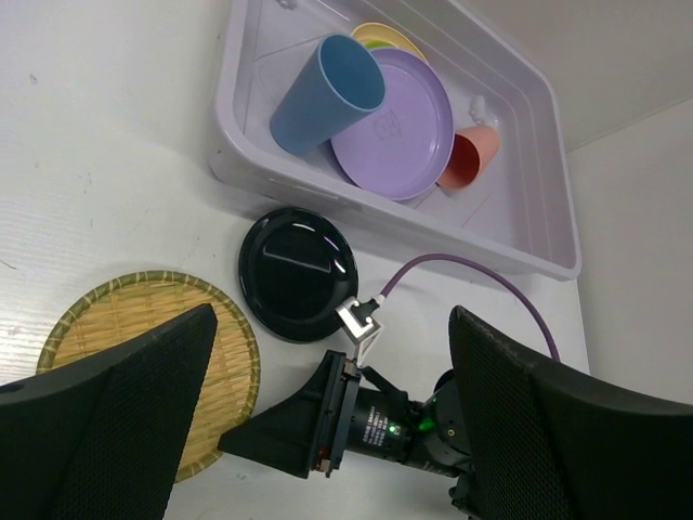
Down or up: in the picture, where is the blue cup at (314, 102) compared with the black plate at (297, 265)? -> up
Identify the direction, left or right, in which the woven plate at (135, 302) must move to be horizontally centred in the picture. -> right
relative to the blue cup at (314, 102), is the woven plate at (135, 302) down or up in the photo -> down
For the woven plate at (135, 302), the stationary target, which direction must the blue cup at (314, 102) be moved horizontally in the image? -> left
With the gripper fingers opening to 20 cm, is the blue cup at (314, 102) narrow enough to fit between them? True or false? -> True
